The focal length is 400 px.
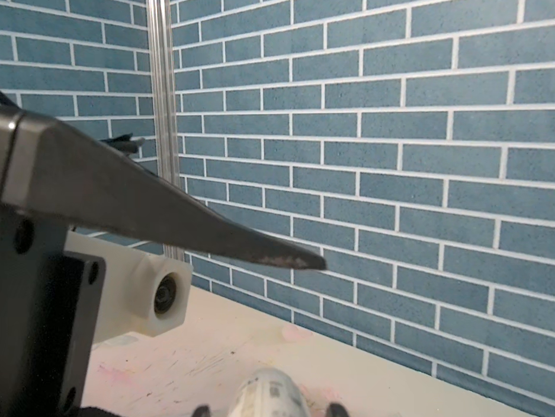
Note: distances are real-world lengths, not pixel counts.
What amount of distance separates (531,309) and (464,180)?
6.38 inches

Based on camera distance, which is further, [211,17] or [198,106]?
[198,106]

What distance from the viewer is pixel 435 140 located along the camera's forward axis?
528 millimetres

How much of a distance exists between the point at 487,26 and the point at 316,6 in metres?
0.24

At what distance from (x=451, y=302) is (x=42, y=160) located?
563mm

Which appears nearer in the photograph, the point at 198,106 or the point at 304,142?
the point at 304,142

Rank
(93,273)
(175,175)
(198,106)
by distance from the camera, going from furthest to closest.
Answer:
(175,175)
(198,106)
(93,273)

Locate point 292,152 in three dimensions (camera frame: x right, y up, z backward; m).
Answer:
(0.025, 0.087, -0.673)

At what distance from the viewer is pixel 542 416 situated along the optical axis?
509 mm

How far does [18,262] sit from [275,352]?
0.56 meters

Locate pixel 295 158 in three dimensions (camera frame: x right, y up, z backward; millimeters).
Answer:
(29, 79, -672)

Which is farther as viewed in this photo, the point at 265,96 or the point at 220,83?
the point at 220,83

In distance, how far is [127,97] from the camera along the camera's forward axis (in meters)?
0.78

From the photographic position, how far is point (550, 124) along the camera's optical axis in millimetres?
450

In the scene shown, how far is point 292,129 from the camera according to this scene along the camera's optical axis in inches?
26.15

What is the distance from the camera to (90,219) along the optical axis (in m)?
0.09

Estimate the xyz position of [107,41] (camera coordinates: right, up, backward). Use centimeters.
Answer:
(-32.1, 29.4, -73.3)

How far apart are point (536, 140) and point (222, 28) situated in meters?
0.53

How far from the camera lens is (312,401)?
0.51m

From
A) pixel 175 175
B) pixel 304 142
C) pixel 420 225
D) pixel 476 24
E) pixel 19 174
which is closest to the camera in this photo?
pixel 19 174

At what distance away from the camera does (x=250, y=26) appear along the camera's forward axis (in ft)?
2.24

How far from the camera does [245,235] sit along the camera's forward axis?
10.4cm

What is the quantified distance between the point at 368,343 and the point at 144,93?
0.61m
